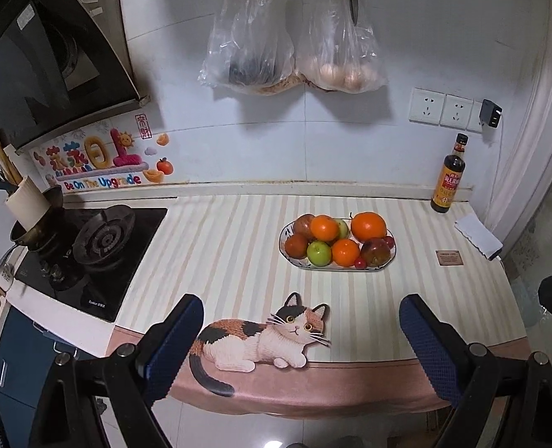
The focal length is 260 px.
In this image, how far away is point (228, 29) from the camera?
356mm

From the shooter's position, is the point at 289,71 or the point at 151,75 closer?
the point at 289,71

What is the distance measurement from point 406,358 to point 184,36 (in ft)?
2.752

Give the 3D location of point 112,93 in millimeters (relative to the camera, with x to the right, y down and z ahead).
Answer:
(-421, -323, 487)

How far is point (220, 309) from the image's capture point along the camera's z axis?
516 millimetres

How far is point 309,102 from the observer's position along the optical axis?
559 millimetres

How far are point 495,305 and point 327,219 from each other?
467 millimetres

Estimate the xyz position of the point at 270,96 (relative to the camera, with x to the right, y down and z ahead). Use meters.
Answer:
(-0.019, -0.304, 0.560)

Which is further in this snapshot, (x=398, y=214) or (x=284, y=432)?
(x=284, y=432)

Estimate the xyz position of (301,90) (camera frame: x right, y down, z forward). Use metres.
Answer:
(0.055, -0.313, 0.539)

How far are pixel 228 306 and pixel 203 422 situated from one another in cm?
87.5

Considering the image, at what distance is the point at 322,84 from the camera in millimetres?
443

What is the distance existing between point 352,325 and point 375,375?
11.3 cm

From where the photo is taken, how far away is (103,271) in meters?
0.603

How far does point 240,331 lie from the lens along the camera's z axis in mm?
477

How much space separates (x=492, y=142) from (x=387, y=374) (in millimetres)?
685

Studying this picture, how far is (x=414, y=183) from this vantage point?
0.678 metres

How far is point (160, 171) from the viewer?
30.14 inches

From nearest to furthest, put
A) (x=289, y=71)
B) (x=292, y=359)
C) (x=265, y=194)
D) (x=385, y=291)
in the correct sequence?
(x=292, y=359), (x=289, y=71), (x=385, y=291), (x=265, y=194)

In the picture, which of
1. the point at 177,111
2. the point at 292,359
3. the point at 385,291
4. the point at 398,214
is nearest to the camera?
the point at 292,359

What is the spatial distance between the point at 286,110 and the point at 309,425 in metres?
1.207

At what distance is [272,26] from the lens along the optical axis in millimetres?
366

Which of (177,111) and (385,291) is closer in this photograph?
(385,291)
